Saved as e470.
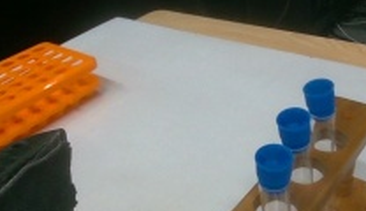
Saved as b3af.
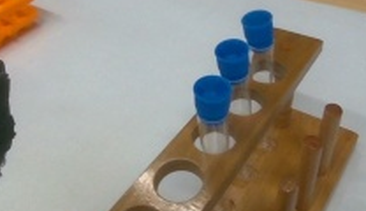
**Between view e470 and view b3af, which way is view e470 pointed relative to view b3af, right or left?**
left

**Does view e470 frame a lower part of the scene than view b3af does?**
no

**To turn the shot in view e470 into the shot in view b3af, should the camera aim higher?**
no

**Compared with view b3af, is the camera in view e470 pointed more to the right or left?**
left

